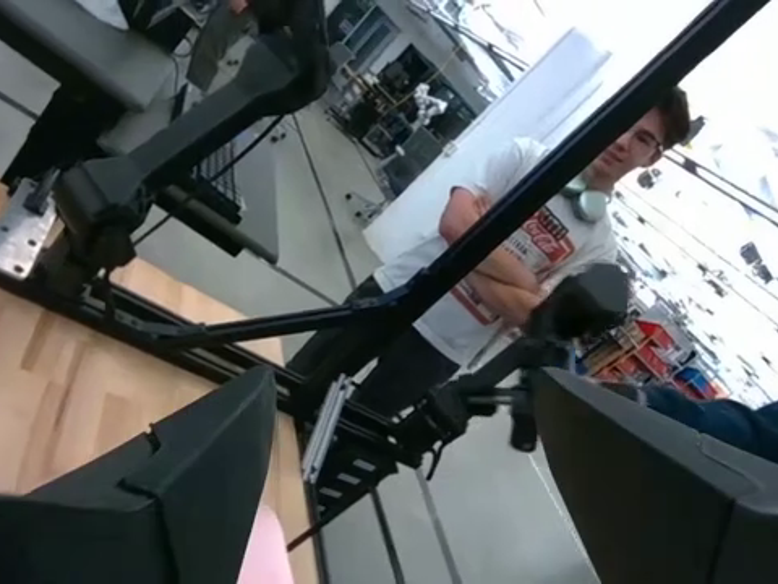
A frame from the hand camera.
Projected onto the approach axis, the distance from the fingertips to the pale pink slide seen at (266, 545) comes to 27 cm.
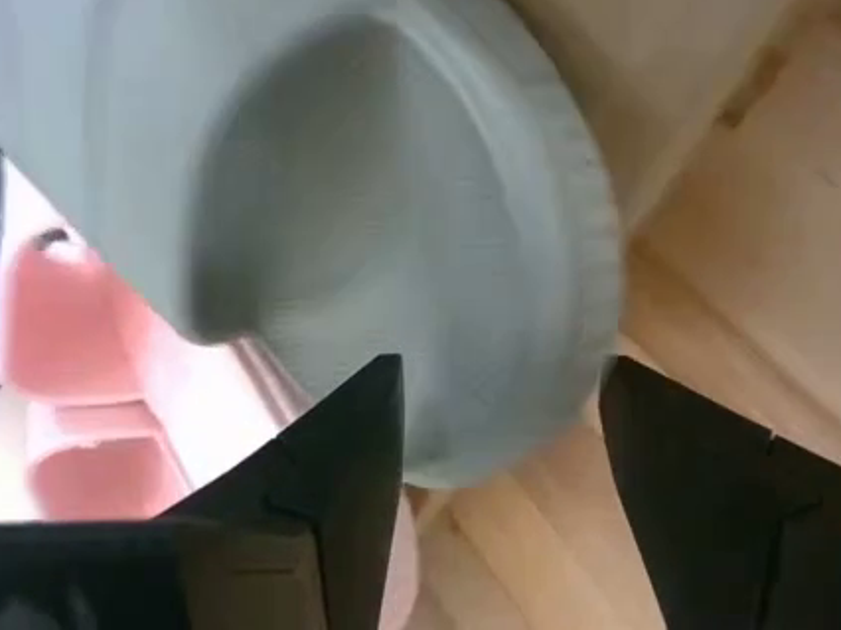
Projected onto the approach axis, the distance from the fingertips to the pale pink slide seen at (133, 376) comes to 10 cm.
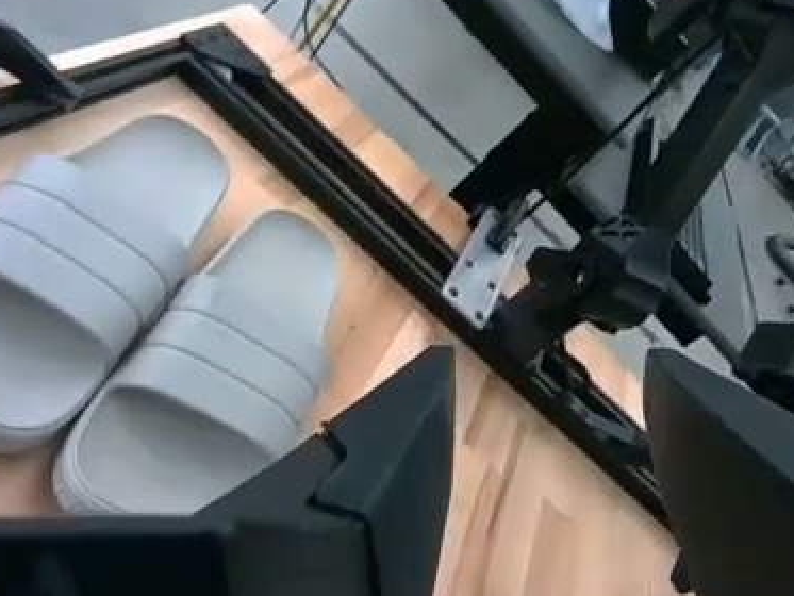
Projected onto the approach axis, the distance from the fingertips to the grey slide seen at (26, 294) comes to 19 cm.
